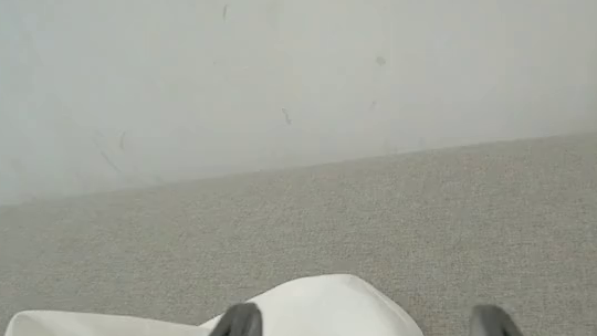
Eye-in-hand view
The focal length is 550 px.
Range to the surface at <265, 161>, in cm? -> Approximately 70.8 centimetres
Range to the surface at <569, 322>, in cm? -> Approximately 27.2 centimetres
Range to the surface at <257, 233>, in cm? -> Approximately 42.9 centimetres
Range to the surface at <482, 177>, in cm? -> Approximately 42.7 centimetres
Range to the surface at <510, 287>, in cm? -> Approximately 30.5 centimetres
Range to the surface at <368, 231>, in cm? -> Approximately 39.2 centimetres
